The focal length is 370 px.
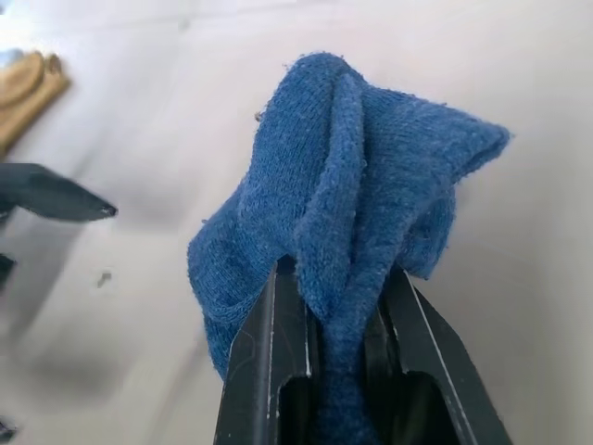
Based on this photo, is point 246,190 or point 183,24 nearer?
point 246,190

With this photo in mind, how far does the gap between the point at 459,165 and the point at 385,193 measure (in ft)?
0.058

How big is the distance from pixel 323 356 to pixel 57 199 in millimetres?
142

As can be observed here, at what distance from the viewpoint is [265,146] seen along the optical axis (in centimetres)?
8.9

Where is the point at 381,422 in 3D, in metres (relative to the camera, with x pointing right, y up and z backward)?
(0.015, -0.034, -0.061)

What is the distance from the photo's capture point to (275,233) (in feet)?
0.283

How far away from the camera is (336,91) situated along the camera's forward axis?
0.092 metres

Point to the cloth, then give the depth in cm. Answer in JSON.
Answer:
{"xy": [351, 185], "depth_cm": 7.3}

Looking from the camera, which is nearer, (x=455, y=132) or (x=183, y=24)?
(x=455, y=132)

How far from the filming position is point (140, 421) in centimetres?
13.1

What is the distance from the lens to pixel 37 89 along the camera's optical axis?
0.319m

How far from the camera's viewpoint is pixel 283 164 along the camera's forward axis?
8.6 centimetres

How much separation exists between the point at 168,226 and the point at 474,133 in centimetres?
14.0

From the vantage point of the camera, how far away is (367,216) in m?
0.075

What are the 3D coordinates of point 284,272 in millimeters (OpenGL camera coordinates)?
(-2, -10, -76)

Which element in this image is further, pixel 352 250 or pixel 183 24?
pixel 183 24

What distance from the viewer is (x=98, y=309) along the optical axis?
168 mm

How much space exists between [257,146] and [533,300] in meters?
0.087
